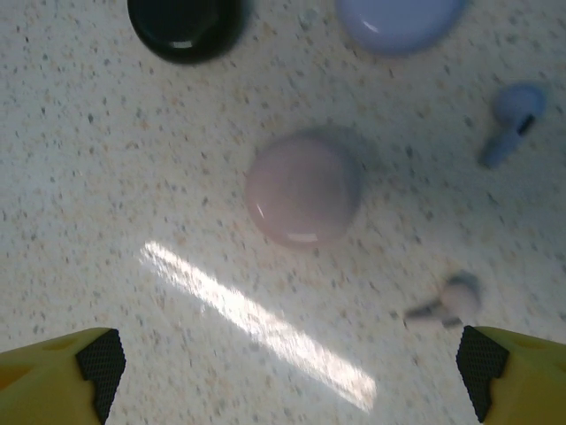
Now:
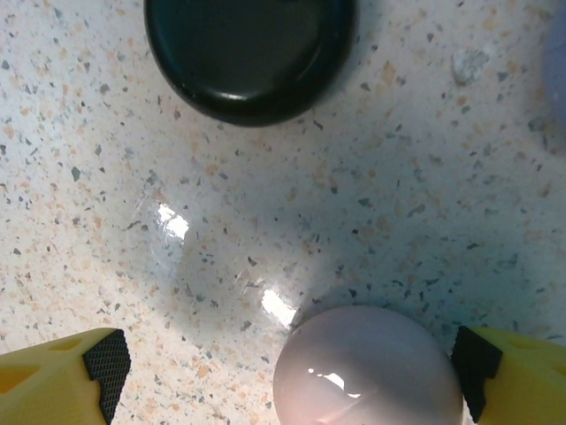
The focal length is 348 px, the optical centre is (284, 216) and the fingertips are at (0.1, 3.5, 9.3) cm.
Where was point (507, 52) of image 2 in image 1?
[325, 8]
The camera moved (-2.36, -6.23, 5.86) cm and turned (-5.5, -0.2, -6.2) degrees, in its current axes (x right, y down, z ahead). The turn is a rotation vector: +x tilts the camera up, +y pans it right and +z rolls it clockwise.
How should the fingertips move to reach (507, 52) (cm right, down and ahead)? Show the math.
In image 1: (325, 8)
Lens distortion: small
Without the rotation = (325, 8) rotated by (5.5, 0.2, 6.2) degrees = (355, -34)
Shift in x = 355 - 507 = -152 px
Pixels from centre = 355 - 284 = 71 px
Depth = (focal length * move right - pixels from centre * move ahead) / shift = (348 * (-2.36) - 71 * 5.86) / (-152) = (-821.28 - 416.06) / (-152) = -1237.34 / (-152) = 8.1 cm
Right of the camera = (x - centre x) * depth / focal length = (507 - 284) * 8.1 / 348 = 5.2 cm
Down from the camera = (y - centre y) * depth / focal length = (52 - 216) * 8.1 / 348 = -3.8 cm
Offset = (right, down, depth) - fingertips = (5.2, -3.8, 8.1) - (0.1, 3.5, 9.3) = (5.1, -7.3, -1.2) cm
Is that point where the fingertips would close? no
